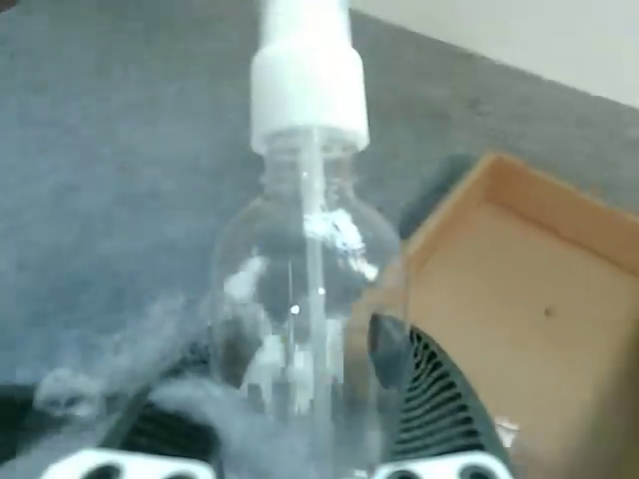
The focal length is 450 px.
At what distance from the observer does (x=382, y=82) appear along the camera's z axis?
386 millimetres

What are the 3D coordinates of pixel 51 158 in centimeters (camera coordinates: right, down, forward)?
(-22.4, -6.6, 36.2)

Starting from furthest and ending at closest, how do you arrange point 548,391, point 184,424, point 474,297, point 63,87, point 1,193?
point 63,87
point 1,193
point 474,297
point 548,391
point 184,424

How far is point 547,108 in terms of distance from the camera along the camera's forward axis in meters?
0.357

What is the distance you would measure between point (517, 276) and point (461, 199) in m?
0.060

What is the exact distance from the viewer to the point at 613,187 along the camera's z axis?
313 mm

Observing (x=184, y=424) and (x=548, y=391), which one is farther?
(x=548, y=391)

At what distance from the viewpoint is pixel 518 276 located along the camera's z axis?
0.912 feet

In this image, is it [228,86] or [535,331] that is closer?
[535,331]

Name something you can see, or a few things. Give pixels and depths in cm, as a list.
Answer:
- capped bottle (301, 269): 10.7 cm

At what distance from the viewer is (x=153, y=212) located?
12.86 inches

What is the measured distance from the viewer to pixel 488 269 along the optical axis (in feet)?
0.925

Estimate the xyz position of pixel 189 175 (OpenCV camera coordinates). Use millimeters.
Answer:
(-108, -50, 344)

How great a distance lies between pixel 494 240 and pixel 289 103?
0.724 ft

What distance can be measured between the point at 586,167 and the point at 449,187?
3.90 inches

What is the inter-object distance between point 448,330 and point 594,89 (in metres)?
0.244

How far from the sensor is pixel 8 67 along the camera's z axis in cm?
43.1

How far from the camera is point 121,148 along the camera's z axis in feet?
1.191
